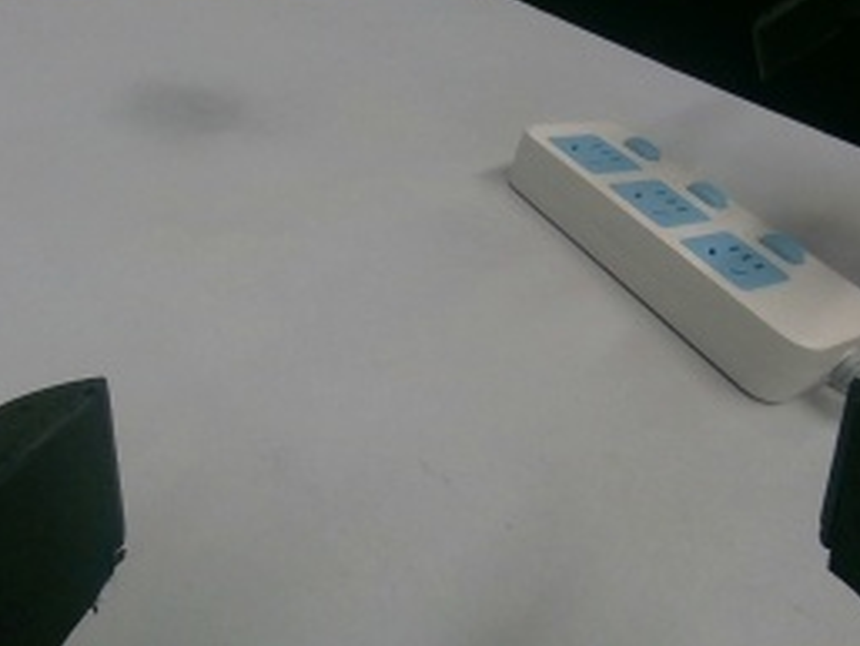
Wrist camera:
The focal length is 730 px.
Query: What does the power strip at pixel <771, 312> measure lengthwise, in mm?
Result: Approx. 167 mm
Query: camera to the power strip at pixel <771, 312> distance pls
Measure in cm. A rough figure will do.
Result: Approx. 26 cm
